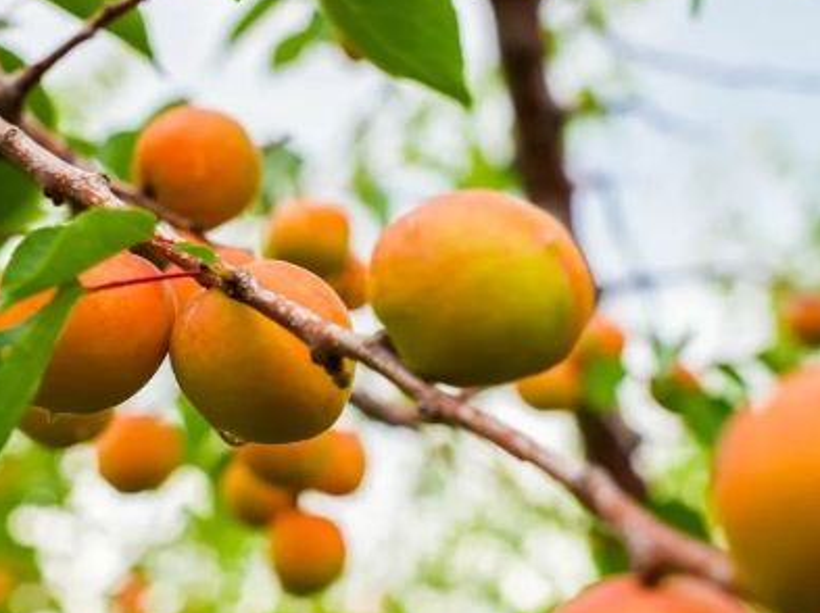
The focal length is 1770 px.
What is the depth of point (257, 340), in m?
0.372
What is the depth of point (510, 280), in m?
0.366
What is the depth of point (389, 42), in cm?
48.6
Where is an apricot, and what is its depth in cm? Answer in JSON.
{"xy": [480, 288], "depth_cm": 36.5}
